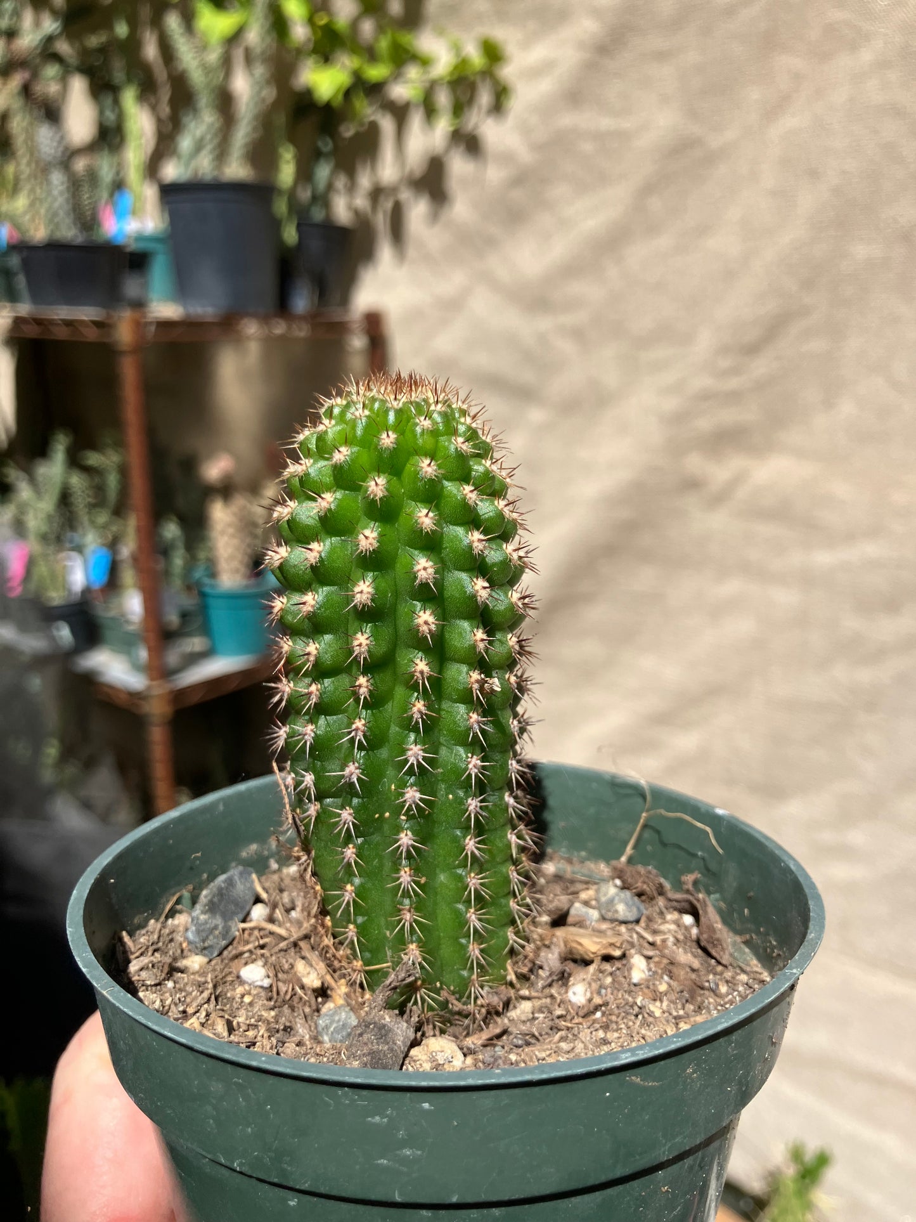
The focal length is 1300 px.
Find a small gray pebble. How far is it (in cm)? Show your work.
Location: (220, 910)
Edge pixels: (198, 952), (247, 867)
Size in the image = √((247 - 198)² + (952 - 867)²) = 98 px
Physical size ≈ 1.7 cm
Distance = focal length × physical size / size in the image = 1300 × 1.7 / 98 = 22.6 cm
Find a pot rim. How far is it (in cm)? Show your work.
Location: (464, 1075)
Edge pixels: (92, 984), (776, 1002)
Size in the image = √((776 - 92)² + (1002 - 984)²) = 684 px
Physical size ≈ 8.8 cm
Distance = focal length × physical size / size in the image = 1300 × 8.8 / 684 = 16.7 cm
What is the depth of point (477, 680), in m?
0.192
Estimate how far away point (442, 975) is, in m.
0.204
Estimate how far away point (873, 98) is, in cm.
30.1
